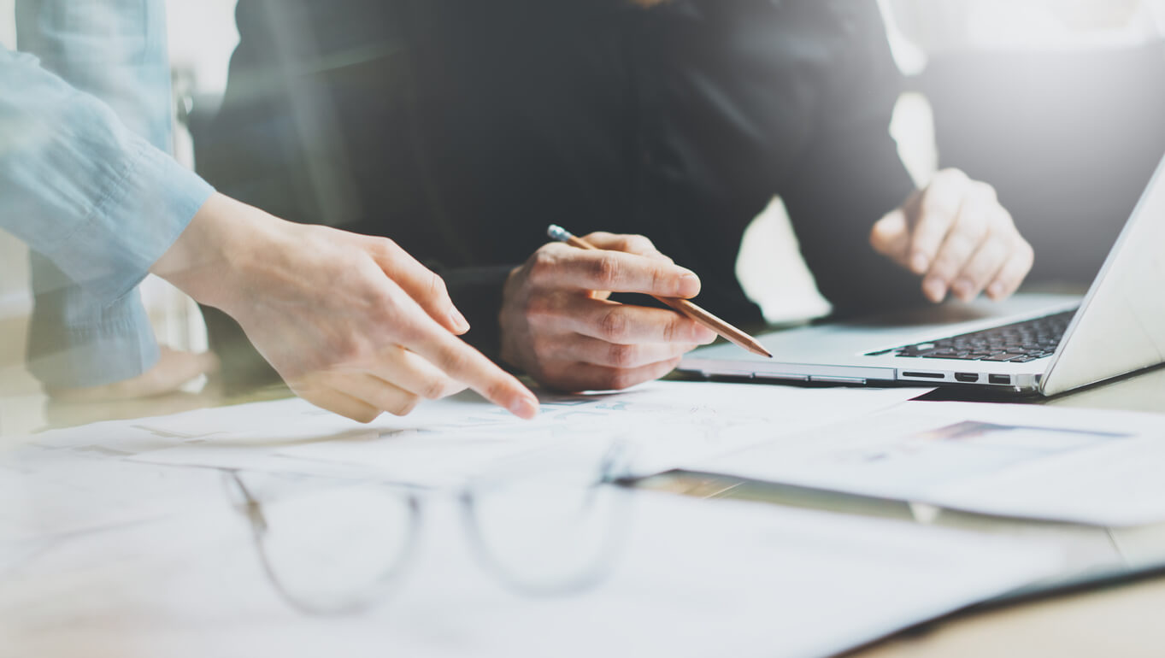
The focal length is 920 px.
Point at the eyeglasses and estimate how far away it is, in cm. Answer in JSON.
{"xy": [389, 519], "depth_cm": 32.9}
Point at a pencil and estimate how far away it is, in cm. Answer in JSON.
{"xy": [679, 303], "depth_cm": 55.6}
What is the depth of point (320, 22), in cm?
58.3
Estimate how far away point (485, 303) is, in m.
0.703
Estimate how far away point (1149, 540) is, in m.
0.303
